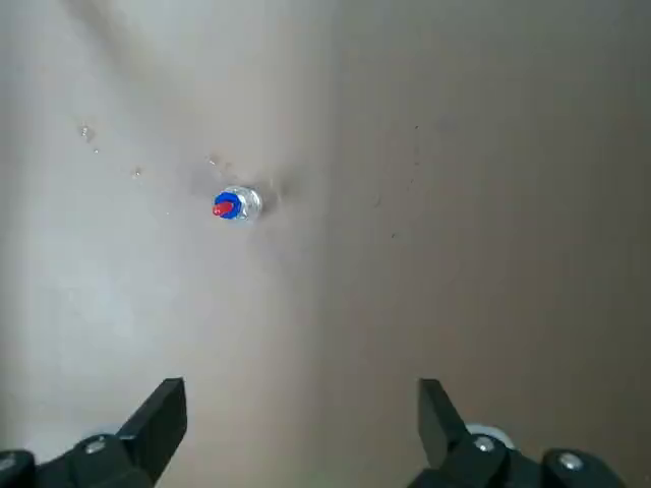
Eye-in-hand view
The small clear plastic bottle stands 10.9 cm high.
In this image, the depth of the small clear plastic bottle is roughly 52.2 cm.
